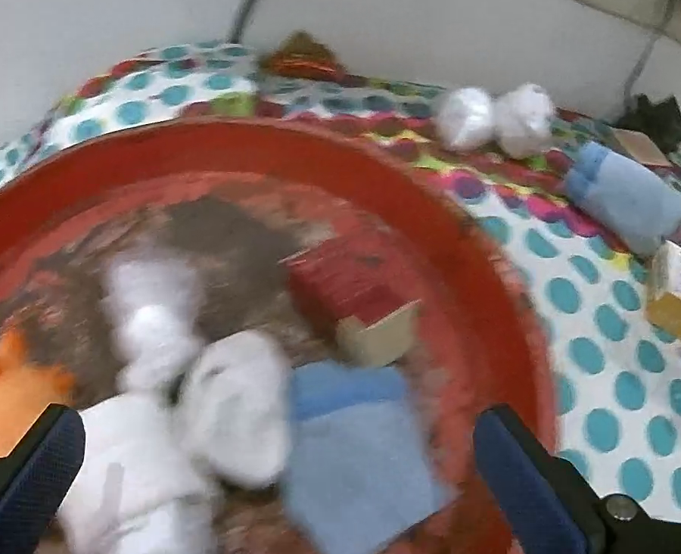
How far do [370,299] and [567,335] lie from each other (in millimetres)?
131

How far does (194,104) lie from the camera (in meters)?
0.314

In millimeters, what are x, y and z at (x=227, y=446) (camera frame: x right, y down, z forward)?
(-37, 57, 145)

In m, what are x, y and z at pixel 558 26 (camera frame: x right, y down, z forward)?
(0.200, -0.217, 0.339)

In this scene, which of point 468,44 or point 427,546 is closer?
point 427,546

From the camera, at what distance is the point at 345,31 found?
1.219 ft

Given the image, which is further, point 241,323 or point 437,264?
point 437,264

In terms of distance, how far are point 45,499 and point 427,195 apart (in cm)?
22.2

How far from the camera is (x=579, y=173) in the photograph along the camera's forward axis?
28.9 centimetres

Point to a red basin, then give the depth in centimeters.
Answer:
(206, 143), 28.0 centimeters

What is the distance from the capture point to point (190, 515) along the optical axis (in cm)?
13.1

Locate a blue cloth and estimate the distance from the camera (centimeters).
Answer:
[358, 472], 15.2 centimeters

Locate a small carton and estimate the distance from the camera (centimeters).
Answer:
(358, 306), 18.8 centimeters

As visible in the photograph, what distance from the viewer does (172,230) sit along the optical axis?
261 millimetres

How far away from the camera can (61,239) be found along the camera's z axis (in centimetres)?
24.8

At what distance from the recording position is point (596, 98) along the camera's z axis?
38.5 cm

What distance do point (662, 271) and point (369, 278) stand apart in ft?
0.669

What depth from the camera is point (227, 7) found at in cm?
35.8

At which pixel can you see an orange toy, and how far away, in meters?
(2, 389), 0.139 meters

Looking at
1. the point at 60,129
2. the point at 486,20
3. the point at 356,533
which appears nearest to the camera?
the point at 356,533

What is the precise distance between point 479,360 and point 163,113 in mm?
267
